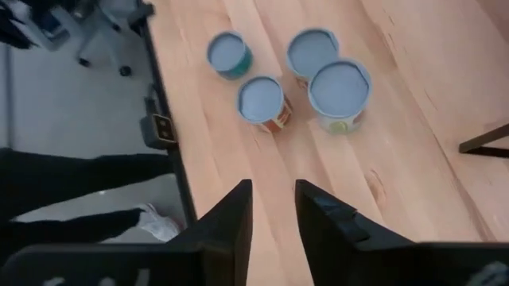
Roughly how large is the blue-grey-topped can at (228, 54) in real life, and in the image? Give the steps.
Physical size ≈ 7.2 cm
Opposite edges: (215, 36), (243, 75)
Apparent size = √((243 - 215)² + (75 - 36)²) = 48 px
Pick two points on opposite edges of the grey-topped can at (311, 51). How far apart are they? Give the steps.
Physical size ≈ 6.4 cm
Opposite edges: (292, 70), (332, 33)
Apparent size = √((332 - 292)² + (70 - 33)²) = 54 px
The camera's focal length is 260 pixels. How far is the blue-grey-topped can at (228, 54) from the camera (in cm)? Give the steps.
Depth = focal length × physical size / apparent size = 260 × 7.2 / 48 = 39.0 cm
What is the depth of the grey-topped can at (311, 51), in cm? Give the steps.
Depth = focal length × physical size / apparent size = 260 × 6.4 / 54 = 30.8 cm
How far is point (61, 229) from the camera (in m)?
0.952
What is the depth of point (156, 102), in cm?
44.3
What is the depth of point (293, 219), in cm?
34.0
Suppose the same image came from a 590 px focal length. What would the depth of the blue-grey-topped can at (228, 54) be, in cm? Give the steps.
Depth = focal length × physical size / apparent size = 590 × 7.2 / 48 = 88.5 cm
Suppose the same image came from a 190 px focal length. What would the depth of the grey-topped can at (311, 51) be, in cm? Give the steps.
Depth = focal length × physical size / apparent size = 190 × 6.4 / 54 = 22.5 cm
